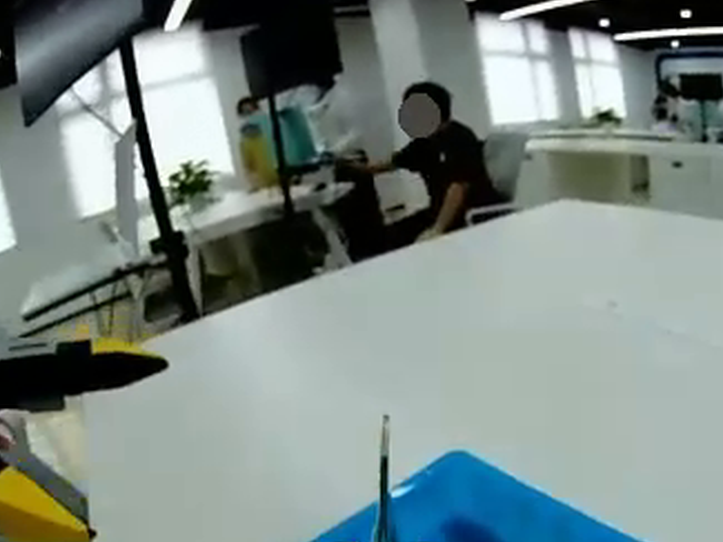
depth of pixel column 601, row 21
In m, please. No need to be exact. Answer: about 4.91 m
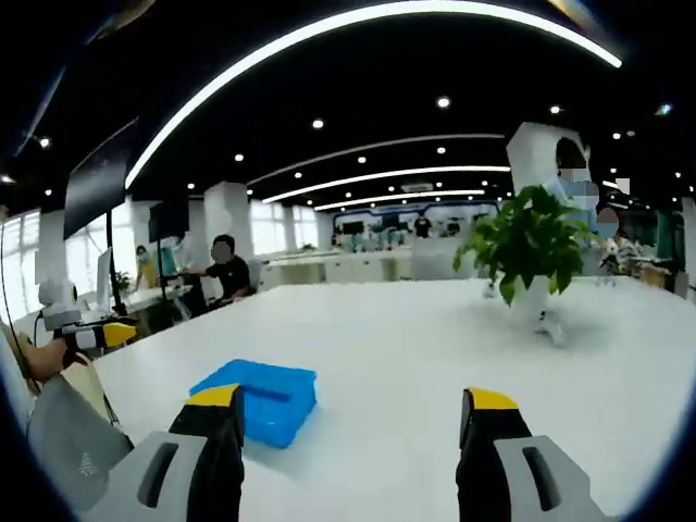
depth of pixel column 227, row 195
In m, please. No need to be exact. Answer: about 3.26 m
